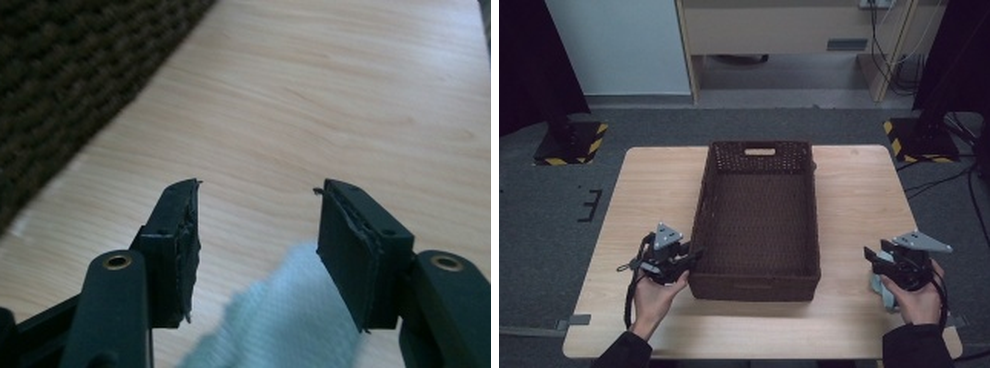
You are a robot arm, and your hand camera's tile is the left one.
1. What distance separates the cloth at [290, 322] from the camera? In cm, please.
about 15.9 cm
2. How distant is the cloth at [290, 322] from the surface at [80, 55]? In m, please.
about 0.198 m
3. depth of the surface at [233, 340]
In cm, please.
about 15.6 cm
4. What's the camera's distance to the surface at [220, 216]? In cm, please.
about 19.9 cm
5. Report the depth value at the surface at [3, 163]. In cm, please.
about 17.6 cm
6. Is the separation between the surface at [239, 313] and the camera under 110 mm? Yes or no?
no
